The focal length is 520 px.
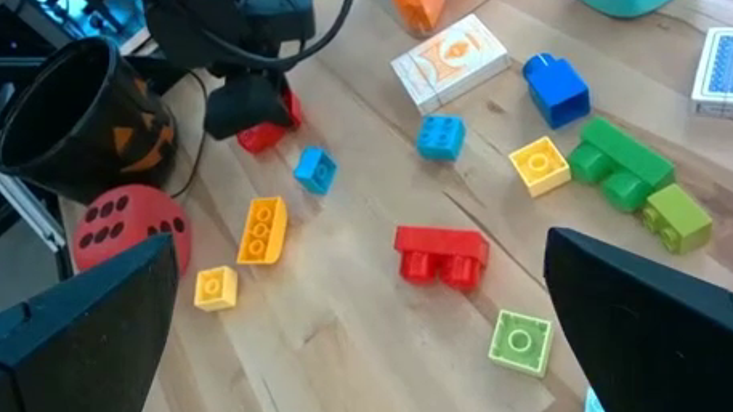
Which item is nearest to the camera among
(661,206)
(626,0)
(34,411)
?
(34,411)

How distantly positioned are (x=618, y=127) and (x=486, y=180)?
0.10 metres

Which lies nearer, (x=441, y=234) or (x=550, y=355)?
(x=550, y=355)

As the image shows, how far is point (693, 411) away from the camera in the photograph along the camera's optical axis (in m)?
0.08

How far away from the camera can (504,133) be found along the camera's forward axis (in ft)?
1.46

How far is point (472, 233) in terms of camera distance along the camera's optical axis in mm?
380

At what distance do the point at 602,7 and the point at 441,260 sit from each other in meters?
0.26

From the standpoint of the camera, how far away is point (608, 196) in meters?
0.37

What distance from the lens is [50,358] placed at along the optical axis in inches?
2.44

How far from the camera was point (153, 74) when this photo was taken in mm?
657

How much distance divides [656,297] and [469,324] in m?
0.31

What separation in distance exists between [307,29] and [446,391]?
30.6cm

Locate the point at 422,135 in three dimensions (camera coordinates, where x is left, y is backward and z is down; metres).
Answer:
(-0.047, -0.448, -0.061)

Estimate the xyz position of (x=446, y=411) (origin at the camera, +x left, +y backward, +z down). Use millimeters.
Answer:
(-52, -364, 136)

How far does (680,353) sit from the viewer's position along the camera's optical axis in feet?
0.26

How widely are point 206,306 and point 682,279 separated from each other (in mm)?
430

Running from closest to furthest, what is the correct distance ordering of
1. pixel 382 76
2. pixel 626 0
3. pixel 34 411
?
pixel 34 411
pixel 626 0
pixel 382 76

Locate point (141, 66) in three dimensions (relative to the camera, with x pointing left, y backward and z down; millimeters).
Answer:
(290, -643, -180)

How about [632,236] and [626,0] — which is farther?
[626,0]

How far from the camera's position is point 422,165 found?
1.512 feet

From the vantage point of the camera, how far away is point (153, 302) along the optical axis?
90 millimetres

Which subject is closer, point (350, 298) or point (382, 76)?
point (350, 298)

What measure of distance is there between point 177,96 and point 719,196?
582 millimetres
